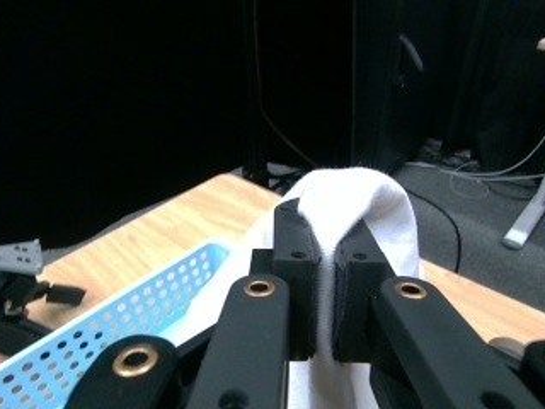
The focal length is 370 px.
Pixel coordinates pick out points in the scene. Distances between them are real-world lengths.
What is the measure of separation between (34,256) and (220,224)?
273mm

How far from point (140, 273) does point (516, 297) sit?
1247 mm

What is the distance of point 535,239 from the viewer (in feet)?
4.754

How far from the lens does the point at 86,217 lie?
1237 mm

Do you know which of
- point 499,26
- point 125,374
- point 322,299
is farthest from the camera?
point 499,26

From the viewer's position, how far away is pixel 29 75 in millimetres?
974

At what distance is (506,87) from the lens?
1659 millimetres

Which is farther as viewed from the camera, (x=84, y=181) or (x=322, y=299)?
(x=84, y=181)

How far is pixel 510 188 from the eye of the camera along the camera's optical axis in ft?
5.741

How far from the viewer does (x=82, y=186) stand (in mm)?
1189

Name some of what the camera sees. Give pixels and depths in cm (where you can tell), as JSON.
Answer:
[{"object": "white cloth", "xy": [355, 191]}, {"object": "basket", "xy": [131, 314], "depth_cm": 39.1}]

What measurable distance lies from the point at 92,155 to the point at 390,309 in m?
1.270

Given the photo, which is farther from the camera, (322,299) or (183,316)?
(183,316)

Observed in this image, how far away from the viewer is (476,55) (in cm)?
172.8

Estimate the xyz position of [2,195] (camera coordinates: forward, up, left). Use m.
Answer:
(1.021, 0.025, 0.738)

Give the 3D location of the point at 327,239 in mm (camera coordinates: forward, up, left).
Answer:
(89, -8, -13)

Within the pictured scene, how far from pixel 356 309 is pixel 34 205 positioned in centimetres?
124.6

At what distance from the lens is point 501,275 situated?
1303 millimetres
